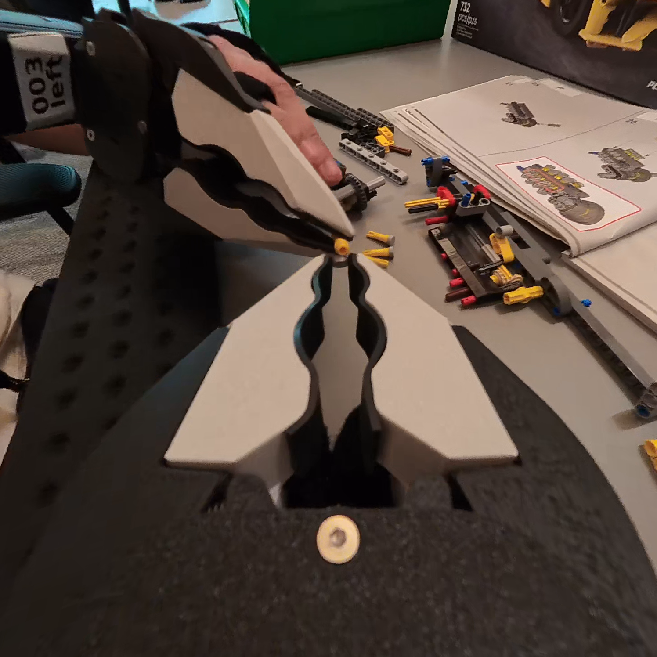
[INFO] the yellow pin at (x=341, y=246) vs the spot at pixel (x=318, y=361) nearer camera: the yellow pin at (x=341, y=246)
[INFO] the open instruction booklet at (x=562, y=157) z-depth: 28.7 centimetres
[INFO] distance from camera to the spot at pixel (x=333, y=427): 18.6 centimetres
